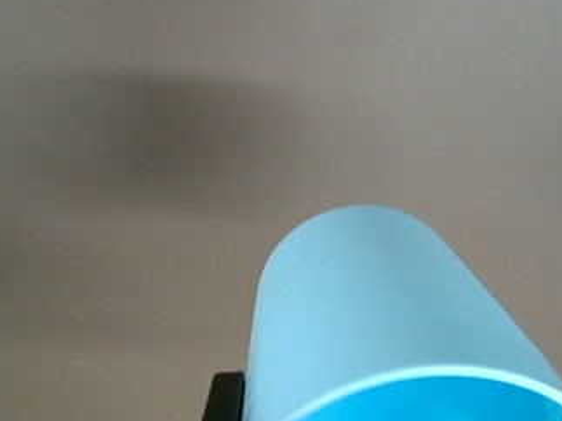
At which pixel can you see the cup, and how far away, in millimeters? (423, 394), 196 mm
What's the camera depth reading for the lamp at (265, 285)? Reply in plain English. I can't find the lamp in this picture.
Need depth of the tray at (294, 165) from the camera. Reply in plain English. I'd need a view that shows the tray, and this one doesn't.
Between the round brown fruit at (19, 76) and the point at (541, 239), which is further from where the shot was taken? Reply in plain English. This image doesn't seem to have a round brown fruit in it.
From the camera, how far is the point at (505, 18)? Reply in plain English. 344 mm or so.
